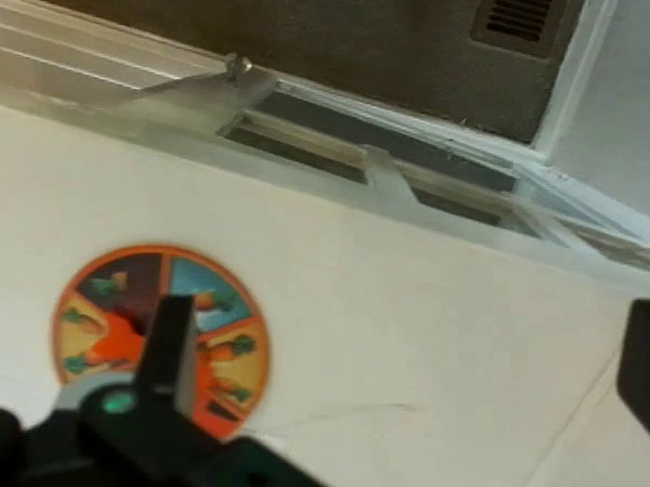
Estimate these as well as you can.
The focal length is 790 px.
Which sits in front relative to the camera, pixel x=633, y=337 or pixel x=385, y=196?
Pixel x=633, y=337
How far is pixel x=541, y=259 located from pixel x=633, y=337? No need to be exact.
19 centimetres
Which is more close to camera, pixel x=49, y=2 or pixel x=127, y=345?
Pixel x=127, y=345
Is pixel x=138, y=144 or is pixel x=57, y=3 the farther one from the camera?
Pixel x=57, y=3
